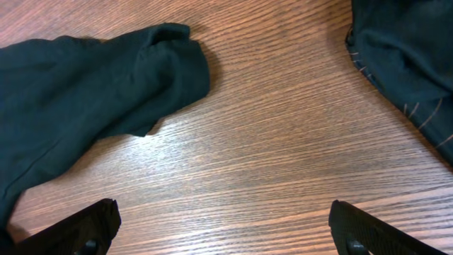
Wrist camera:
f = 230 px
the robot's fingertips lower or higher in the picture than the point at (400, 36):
lower
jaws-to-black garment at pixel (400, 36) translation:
right 9.6 centimetres, up 6.4 centimetres, forward 6.3 centimetres
